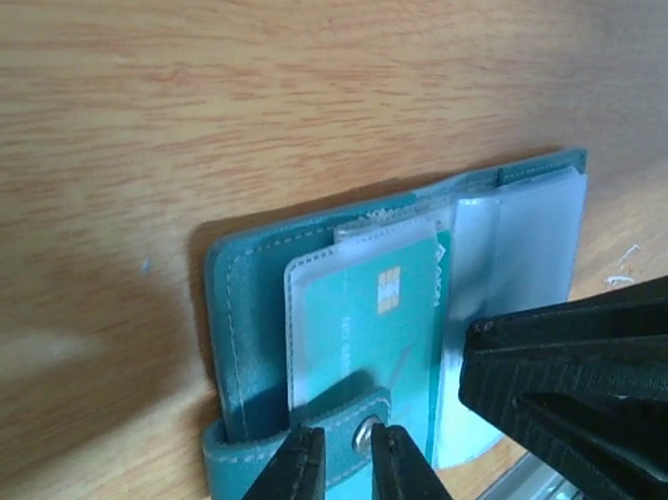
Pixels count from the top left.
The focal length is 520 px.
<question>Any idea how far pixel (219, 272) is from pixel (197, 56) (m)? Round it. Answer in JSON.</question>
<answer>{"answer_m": 0.04}</answer>
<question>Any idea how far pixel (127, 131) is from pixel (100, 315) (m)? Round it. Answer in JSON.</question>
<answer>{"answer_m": 0.03}</answer>
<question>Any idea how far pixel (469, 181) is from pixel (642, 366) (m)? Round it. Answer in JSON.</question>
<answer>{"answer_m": 0.06}</answer>
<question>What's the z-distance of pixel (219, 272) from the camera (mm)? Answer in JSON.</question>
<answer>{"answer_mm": 98}</answer>
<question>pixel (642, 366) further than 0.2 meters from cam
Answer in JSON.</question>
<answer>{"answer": false}</answer>
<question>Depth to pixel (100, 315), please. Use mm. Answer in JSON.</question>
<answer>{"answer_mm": 89}</answer>
